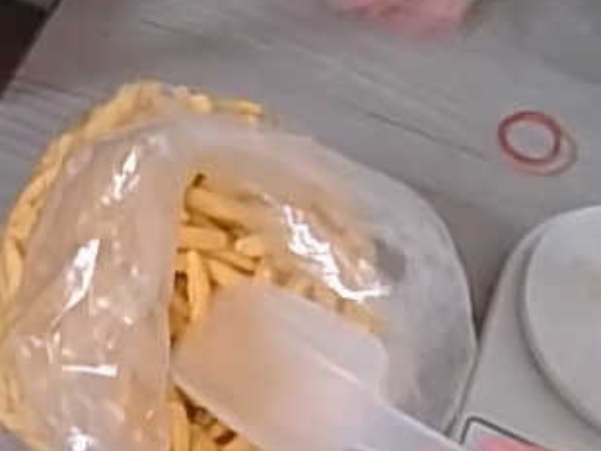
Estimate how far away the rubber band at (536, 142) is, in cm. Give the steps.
Opposite edges: (496, 142), (576, 143)
Physical size ≈ 4.7 cm
Size in the image = √((576 − 496)² + (143 − 142)²) = 80 px
Focal length ≈ 1150 px
Distance from the camera = focal length × physical size ÷ size in the image = 1150 × 4.7 ÷ 80 = 67.6 cm
